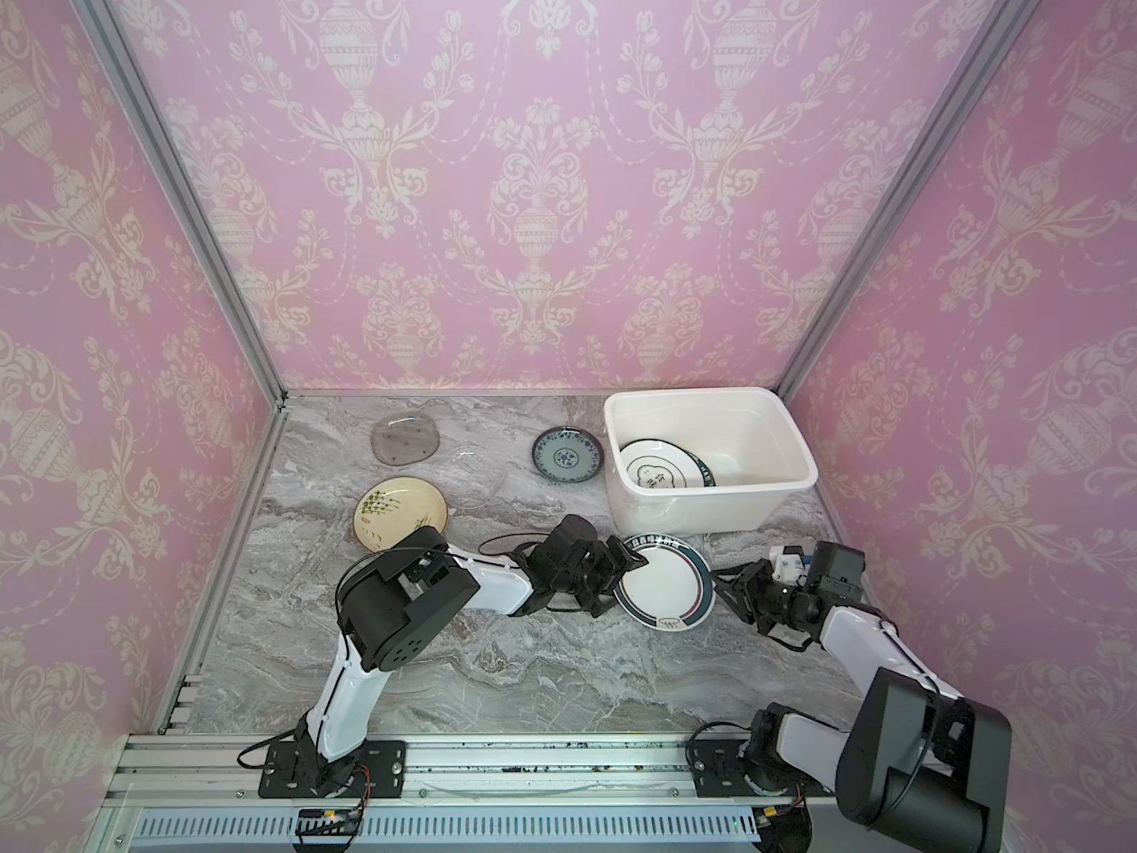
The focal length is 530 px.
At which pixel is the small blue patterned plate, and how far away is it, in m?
(567, 453), 1.122 m
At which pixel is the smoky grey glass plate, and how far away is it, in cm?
(398, 438), 115.6 cm
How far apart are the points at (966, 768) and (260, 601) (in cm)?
94.0
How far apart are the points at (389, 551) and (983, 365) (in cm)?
86.9
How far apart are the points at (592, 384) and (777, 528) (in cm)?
50.2
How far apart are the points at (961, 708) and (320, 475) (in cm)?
101.6
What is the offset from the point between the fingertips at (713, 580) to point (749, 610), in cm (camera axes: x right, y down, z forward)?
1.7, 2.3, -9.1
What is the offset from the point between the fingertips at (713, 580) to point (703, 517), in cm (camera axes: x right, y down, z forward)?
2.2, -9.1, 10.2
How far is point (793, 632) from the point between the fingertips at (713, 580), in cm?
15.7
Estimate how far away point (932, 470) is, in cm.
84.5
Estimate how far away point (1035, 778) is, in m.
0.683
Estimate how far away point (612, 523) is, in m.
1.015
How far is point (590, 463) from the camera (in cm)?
110.5
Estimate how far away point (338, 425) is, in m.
1.182
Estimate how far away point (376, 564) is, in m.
0.553
